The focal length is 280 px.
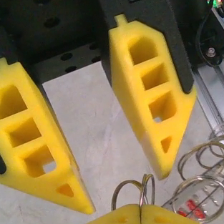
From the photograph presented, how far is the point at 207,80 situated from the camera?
15.42 inches

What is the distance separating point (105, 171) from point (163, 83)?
0.284 m

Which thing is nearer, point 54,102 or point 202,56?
point 202,56

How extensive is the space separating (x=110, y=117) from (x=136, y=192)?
0.116m

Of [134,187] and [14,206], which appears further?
[14,206]

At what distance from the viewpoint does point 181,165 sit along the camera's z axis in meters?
0.341

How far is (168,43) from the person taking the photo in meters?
0.106

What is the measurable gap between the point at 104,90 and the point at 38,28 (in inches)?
12.50

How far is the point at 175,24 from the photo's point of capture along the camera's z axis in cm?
10.7

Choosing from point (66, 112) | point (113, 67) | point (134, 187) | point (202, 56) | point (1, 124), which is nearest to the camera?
point (1, 124)

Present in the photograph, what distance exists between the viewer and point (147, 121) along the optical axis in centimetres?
10.5

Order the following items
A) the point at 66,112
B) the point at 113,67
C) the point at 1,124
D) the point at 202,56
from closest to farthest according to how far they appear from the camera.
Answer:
1. the point at 1,124
2. the point at 113,67
3. the point at 202,56
4. the point at 66,112

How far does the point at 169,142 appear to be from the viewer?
0.108 meters

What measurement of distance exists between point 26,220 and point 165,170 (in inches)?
12.90

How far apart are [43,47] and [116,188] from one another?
25.2 cm

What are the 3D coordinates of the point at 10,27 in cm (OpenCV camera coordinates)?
(-3.9, -3.3, 11.3)

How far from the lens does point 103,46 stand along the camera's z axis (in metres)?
0.128

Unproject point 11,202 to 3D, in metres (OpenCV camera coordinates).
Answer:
(-0.139, 0.125, 0.401)

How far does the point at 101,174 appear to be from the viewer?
377mm

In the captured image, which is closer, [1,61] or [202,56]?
[1,61]

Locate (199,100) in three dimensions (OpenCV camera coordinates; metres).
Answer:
(0.123, -0.016, 0.381)

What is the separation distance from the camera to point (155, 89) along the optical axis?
0.106 meters

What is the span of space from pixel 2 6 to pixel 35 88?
3.0 cm
